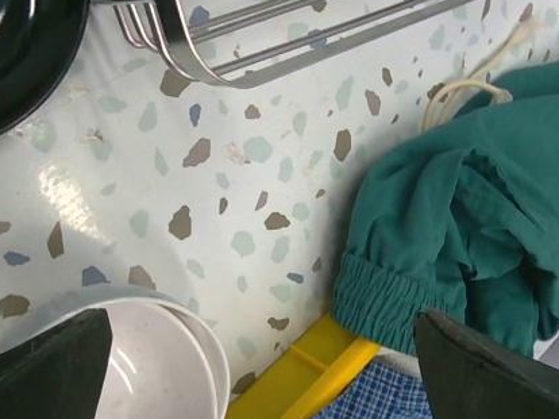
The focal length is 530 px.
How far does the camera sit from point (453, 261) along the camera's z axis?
0.385 meters

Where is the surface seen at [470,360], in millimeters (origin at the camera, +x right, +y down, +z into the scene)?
(39, 31, 107)

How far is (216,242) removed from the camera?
1.052 ft

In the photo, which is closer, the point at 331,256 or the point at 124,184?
the point at 124,184

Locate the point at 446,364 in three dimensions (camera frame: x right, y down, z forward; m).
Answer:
(0.039, 0.036, 0.123)

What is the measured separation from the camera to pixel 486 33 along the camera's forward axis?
436 mm

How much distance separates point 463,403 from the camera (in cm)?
11.0

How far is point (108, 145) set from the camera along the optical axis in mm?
268

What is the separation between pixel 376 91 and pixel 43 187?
228mm

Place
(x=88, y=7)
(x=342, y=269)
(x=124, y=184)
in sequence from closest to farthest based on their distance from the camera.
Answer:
1. (x=88, y=7)
2. (x=124, y=184)
3. (x=342, y=269)

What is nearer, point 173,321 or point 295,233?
point 173,321

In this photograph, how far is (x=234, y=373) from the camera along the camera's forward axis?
352 millimetres

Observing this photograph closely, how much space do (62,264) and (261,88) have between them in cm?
14.9

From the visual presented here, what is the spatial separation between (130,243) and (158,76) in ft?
0.293

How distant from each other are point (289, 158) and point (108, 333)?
0.215 meters

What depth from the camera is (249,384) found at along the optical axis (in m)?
0.361

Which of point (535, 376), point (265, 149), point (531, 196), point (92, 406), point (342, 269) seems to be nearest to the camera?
point (535, 376)

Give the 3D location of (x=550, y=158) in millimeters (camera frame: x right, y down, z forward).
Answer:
(210, -39, 420)

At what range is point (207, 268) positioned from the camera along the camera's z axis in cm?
32.0

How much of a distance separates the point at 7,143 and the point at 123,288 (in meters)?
0.086

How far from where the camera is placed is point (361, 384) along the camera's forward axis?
1.109 ft

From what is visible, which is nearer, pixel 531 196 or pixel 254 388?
pixel 254 388

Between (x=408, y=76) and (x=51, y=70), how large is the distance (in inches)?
9.96
